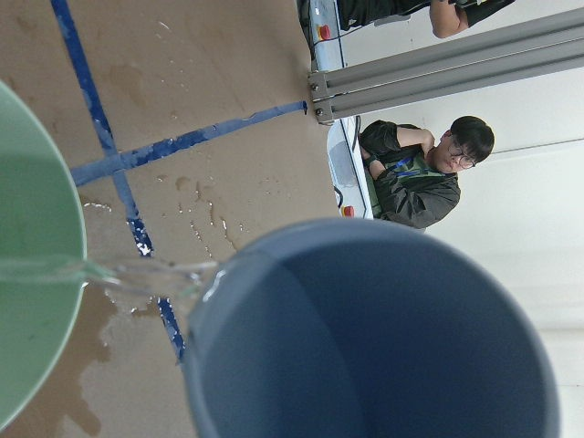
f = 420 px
Query: how far away is the bowl seen at <36, 275> from the camera in this shot
Answer in cm. Round it.
Result: 15
Query: The point at <35, 119> and the operator seen at <415, 174>: which one is nearer to the camera?
Result: point at <35, 119>
Query: How much more remote from the camera is the point at <409, 217> than the point at <124, 217>? Answer in cm. Round it.
Result: 150
Query: Estimate the distance that separates the operator seen at <415, 174> and the bowl seen at <36, 275>. Answer in cm. Round it.
Result: 180
